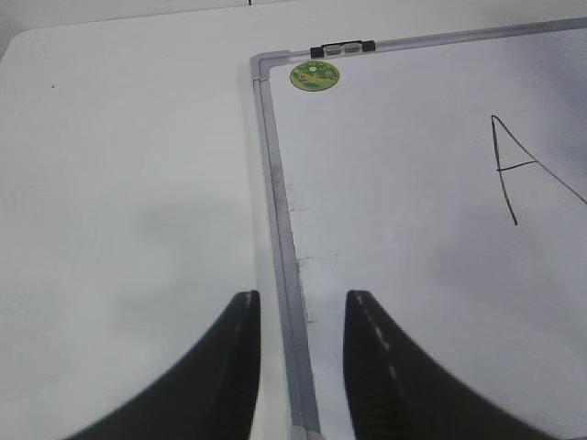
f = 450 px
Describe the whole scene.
A whiteboard with a grey frame lies against a plain white surface, with a green oval piece near its top left corner and a small black part on its top edge. Thin black lines that look like a letter A are drawn on the right side of the board. Two dark gripper fingers reach in from the bottom of the view.
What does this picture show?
It shows a grey-framed whiteboard with some black lines drawn on it, seen from above a pair of dark gripper fingers.
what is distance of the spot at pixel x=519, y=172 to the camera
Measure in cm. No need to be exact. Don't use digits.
Forty-one centimetres.
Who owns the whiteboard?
The photo can't tell me that.
